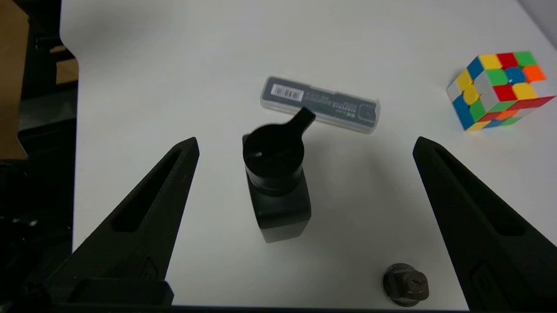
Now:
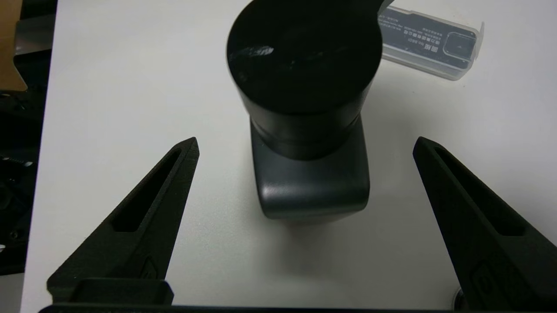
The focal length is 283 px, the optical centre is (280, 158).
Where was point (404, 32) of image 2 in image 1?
[333, 105]
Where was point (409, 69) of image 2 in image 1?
[339, 128]
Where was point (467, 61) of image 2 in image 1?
[373, 122]
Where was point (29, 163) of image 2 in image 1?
[34, 222]
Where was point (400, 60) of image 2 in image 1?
[332, 123]
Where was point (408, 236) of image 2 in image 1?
[349, 240]
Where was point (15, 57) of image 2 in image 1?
[18, 132]
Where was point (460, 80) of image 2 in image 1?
[371, 133]
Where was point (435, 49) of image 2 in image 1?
[353, 116]
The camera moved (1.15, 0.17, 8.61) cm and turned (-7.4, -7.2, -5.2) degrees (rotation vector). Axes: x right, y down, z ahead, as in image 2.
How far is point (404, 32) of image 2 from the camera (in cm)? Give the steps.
Same point in image 1: (333, 105)
Lens distortion: small
With the camera's turn undone = (333, 105) rotated by (7.4, 7.2, 5.2) degrees = (380, 71)
Disparity in y = 71 - 32 = 39 px
Pixels from centre = 71 - 158 = -87 px
Depth = (focal length × move down - pixels from centre × move ahead) / disparity = (283 × 0.17 - (-87) × 8.61) / 39 = (48.11 - (-749.07)) / 39 = 797.18 / 39 = 20.4 cm
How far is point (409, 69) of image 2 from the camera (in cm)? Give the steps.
Same point in image 1: (339, 128)
Lens distortion: small
With the camera's turn undone = (339, 128) rotated by (7.4, 7.2, 5.2) degrees = (383, 96)
Disparity in y = 96 - 69 = 27 px
Pixels from centre = 96 - 158 = -62 px
Depth = (focal length × move down - pixels from centre × move ahead) / disparity = (283 × 0.17 - (-62) × 8.61) / 27 = (48.11 - (-533.82)) / 27 = 581.93 / 27 = 21.6 cm
